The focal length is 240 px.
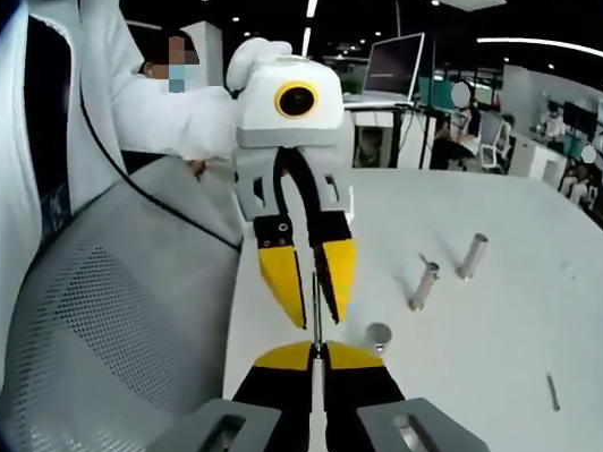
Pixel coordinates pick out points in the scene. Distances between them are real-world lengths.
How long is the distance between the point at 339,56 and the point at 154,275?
5.123 meters

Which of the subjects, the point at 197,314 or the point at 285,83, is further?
the point at 197,314

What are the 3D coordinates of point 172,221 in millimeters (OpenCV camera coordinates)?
(-154, -7, 260)

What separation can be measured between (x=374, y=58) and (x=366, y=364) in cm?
101.5

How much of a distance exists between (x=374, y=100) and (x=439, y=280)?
0.571 m

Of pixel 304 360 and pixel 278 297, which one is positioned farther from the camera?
pixel 278 297

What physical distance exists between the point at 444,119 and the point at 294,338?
248.1 cm

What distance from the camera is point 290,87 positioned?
129 mm

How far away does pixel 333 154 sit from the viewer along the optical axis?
0.588 feet

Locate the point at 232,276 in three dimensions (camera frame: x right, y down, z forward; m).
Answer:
(-0.095, 0.070, 0.319)

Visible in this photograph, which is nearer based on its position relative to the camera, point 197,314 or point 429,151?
point 197,314

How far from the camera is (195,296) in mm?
253

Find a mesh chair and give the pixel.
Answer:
[122, 334]

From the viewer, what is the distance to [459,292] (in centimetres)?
24.9

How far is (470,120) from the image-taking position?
5.598 feet

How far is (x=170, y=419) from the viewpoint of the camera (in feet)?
0.448

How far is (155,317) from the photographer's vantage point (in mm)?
193

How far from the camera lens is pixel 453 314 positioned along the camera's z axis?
0.735ft
